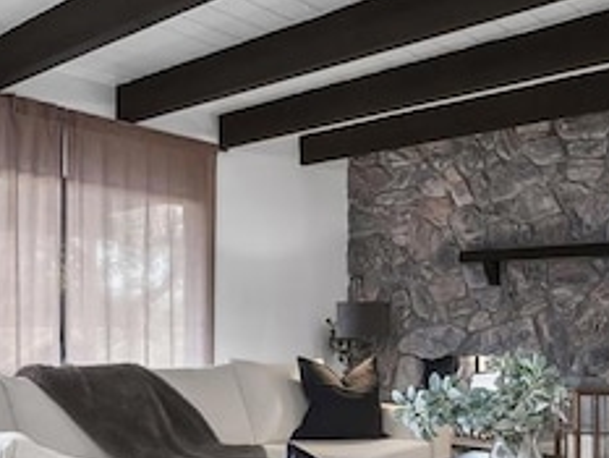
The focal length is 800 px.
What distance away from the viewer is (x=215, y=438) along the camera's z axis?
3.80 m

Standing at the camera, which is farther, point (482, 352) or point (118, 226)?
point (482, 352)

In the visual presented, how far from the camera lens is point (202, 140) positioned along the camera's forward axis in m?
5.12

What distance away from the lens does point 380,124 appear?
560 centimetres

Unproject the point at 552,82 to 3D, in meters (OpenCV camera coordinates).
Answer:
(1.36, -0.79, 4.76)

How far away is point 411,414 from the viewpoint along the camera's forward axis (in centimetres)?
264

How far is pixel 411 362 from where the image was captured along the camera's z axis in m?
5.89

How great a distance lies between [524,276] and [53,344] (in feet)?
10.2

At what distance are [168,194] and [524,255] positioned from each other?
2307 mm

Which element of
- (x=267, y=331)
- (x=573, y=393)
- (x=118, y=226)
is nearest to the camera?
(x=573, y=393)

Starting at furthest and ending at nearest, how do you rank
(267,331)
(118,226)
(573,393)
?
(267,331)
(118,226)
(573,393)

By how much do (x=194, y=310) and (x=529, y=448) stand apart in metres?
2.64

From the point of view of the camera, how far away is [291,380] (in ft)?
14.6

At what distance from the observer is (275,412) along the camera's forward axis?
4252 millimetres

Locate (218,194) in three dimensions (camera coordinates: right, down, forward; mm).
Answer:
(-580, -206, 5225)

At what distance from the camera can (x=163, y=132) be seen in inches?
191

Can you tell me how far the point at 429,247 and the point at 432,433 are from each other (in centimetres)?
334

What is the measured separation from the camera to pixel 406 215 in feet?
19.9

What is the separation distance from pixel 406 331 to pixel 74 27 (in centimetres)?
350

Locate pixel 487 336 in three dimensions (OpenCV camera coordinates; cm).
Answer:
(122, 75, 554)

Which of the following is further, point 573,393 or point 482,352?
point 482,352

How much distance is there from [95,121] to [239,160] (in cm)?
129
